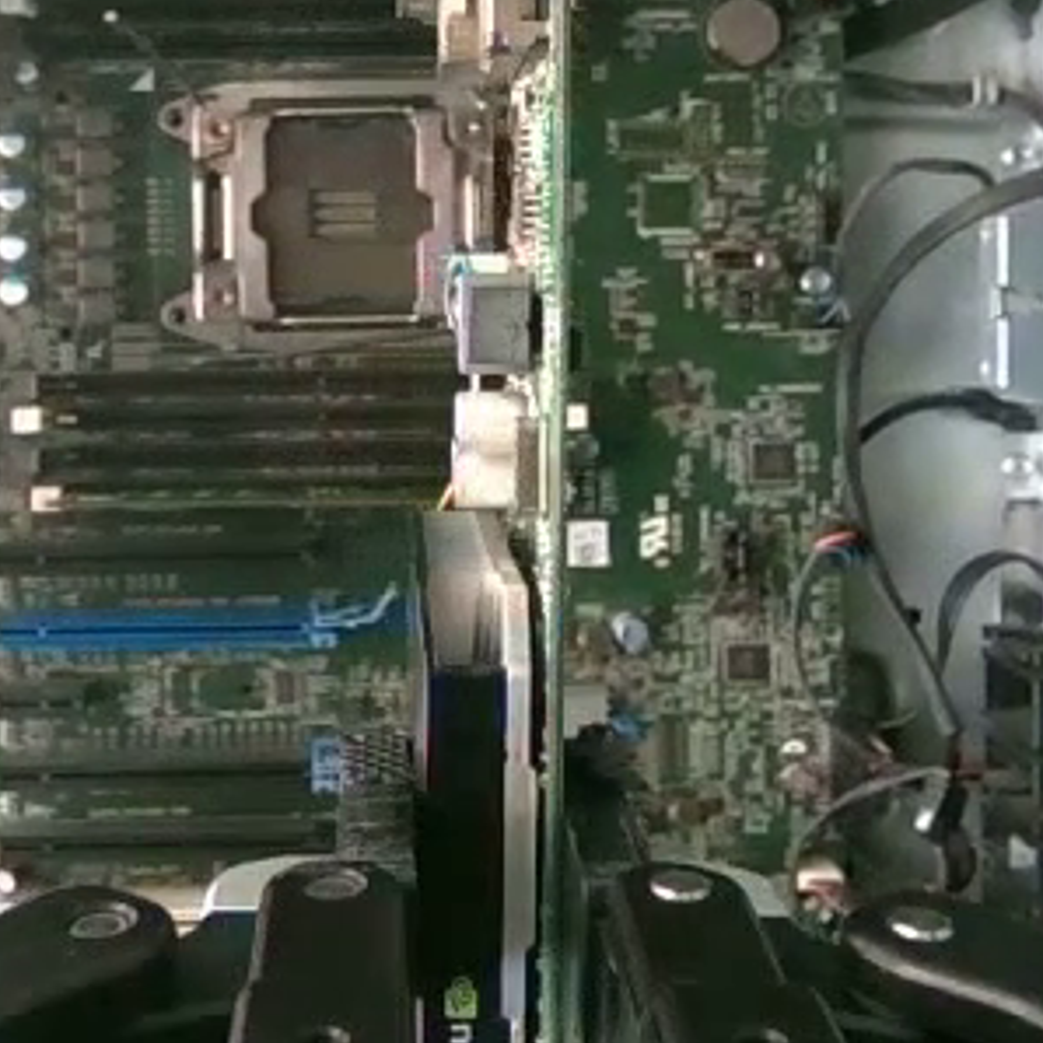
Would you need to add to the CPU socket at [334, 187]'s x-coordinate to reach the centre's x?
yes
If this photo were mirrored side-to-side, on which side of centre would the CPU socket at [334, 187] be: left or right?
right
